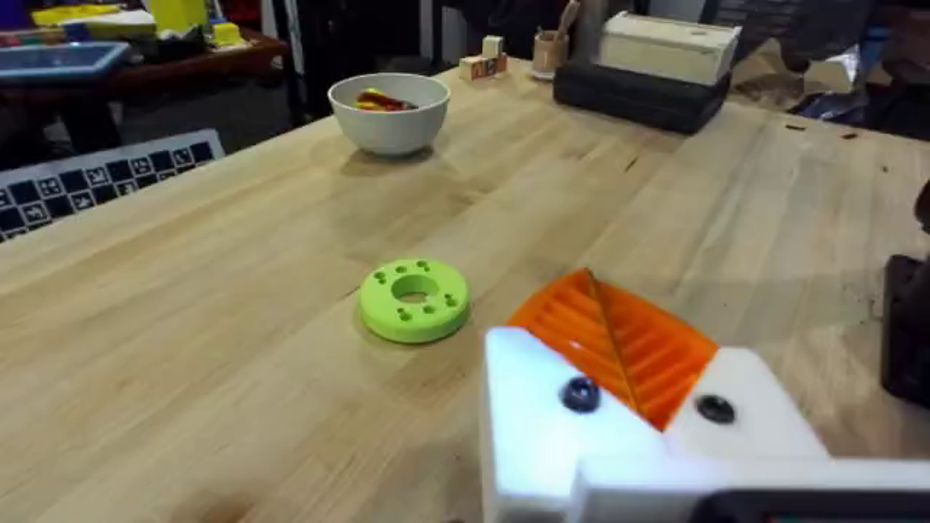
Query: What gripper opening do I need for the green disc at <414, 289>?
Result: around 3.4 inches
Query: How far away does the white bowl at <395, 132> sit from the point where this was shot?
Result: around 24.5 inches
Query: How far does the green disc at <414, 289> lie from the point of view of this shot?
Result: around 17.6 inches
